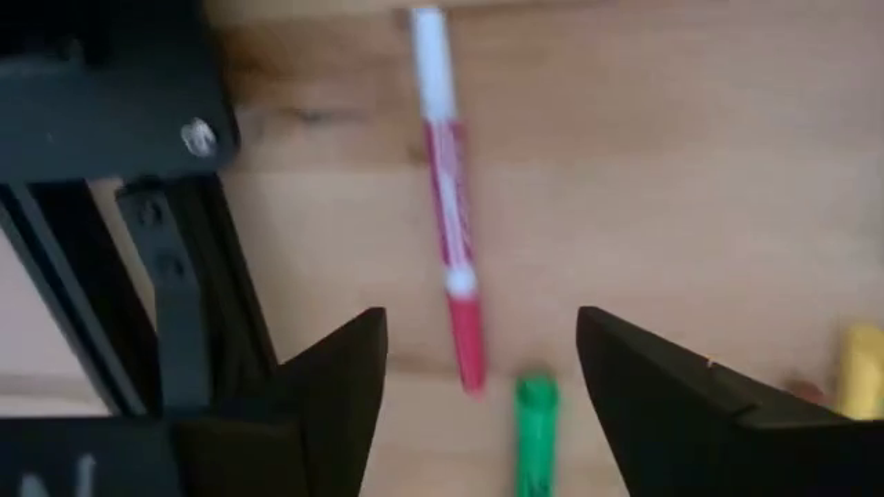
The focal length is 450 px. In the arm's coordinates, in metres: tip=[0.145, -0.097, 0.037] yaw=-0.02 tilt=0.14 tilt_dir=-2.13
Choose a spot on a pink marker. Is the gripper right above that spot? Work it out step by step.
Pink marker: pixel (444, 188)
Going straight down, the gripper lands at: (486, 234)
Offset right in the picture ≈ -0.014 m
Offset up in the picture ≈ 0.018 m
Picture right, in the arm's axes = (cos(yaw), sin(yaw)) = (cos(-0.02), sin(-0.02)) = (1.000, -0.020)
Picture up, in the arm's axes = (-sin(yaw), cos(yaw)) = (0.020, 1.000)
Move = offset right * picture right + offset up * picture up = -0.014 * (1.000, -0.020) + 0.018 * (0.020, 1.000) = (-0.014, 0.018) m
Target = tip + move = (0.145, -0.097) + (-0.014, 0.018) = (0.131, -0.079) m
Distance to move = sqrt((-0.014)^2 + 0.018^2) = 0.023 m
Lined up (within 0.02 m)? 0.023 >= 0.02, so no
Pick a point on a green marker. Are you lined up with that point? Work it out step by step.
Green marker: pixel (535, 388)
Going straight down, the gripper lands at: (486, 234)
Offset right in the picture ≈ 0.022 m
Offset up in the picture ≈ -0.068 m
Picture right, in the arm's axes = (cos(yaw), sin(yaw)) = (cos(-0.02), sin(-0.02)) = (1.000, -0.020)
Picture up, in the arm's axes = (-sin(yaw), cos(yaw)) = (0.020, 1.000)
Move = offset right * picture right + offset up * picture up = 0.022 * (1.000, -0.020) + (-0.068) * (0.020, 1.000) = (0.021, -0.068) m
Target = tip + move = (0.145, -0.097) + (0.021, -0.068) = (0.166, -0.165) m
Distance to move = sqrt(0.021^2 + (-0.068)^2) = 0.071 m
Lined up (within 0.02 m)? 0.071 >= 0.02, so no
